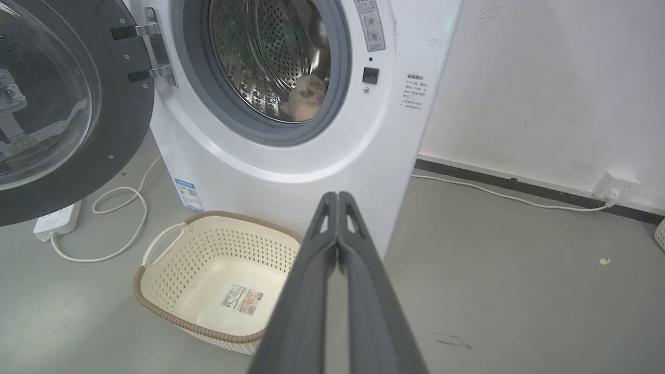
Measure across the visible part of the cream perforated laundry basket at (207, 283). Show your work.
Actual span ≈ 25.5 cm
Opposite edges: (187, 332), (237, 214)
Apparent span = √((237 − 187)² + (332 − 214)²) = 128 px
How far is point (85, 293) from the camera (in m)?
0.587
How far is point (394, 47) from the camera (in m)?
0.344
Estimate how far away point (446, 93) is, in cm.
84.2
